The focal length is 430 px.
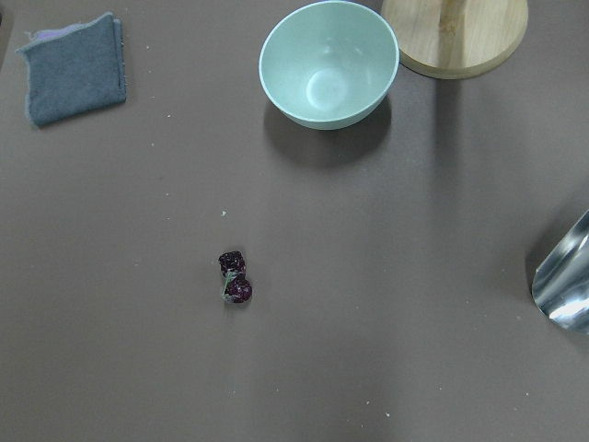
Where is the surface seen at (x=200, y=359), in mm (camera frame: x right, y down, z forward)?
(-92, 135, 411)

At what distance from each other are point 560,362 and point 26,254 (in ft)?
1.781

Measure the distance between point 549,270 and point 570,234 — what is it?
34mm

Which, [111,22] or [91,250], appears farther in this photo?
[111,22]

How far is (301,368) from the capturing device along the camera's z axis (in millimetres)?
392

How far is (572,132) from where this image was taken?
404mm

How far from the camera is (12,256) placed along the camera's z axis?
0.477 meters

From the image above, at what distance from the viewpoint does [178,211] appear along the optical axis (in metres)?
0.455

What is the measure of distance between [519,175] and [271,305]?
0.267m

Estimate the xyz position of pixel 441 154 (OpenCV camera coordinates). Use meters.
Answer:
(0.144, -0.065, 0.421)

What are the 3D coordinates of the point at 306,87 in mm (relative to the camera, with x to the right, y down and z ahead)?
(12, -140, 452)

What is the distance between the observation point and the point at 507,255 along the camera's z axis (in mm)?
386

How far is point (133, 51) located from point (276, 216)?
0.284 metres

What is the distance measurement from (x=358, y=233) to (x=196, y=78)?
0.262 metres

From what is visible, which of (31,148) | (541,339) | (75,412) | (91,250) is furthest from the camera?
(31,148)

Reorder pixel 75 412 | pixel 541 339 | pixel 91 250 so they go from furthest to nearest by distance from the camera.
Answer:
pixel 91 250 → pixel 75 412 → pixel 541 339

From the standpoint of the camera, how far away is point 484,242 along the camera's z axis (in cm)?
39.2

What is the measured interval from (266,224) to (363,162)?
0.385 ft

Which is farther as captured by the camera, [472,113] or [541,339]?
[472,113]

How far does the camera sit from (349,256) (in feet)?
1.348

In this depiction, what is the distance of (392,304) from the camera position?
0.393 meters

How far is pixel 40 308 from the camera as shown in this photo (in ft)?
1.490

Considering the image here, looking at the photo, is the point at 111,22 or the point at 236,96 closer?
the point at 236,96
